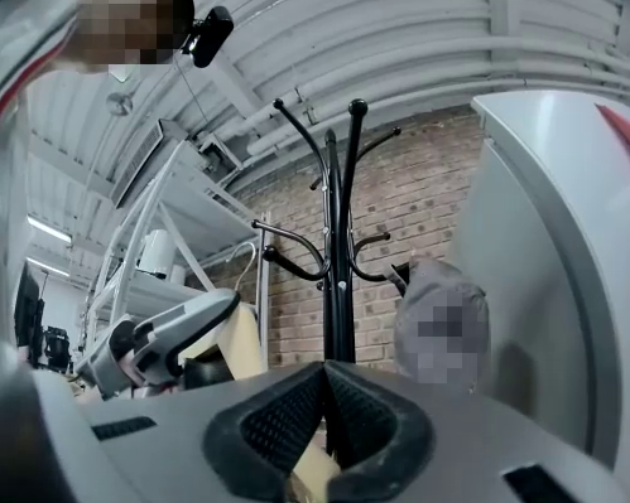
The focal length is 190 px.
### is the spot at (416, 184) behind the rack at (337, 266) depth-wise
yes

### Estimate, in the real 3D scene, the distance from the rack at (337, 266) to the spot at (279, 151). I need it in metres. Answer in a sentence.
Going straight from the rack at (337, 266) to the spot at (279, 151) covers 1.576 metres.

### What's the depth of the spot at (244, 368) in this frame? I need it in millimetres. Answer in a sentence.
The camera is separated from the spot at (244, 368) by 132 millimetres.

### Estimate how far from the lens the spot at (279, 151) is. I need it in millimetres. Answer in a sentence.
From where the picture was taken, the spot at (279, 151) is about 1563 millimetres away.

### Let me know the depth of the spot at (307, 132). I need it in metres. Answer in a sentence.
From the viewpoint of this photo, the spot at (307, 132) is 0.382 metres away.

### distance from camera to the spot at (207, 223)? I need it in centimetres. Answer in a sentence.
The spot at (207, 223) lies at roughly 100.1 centimetres from the camera.

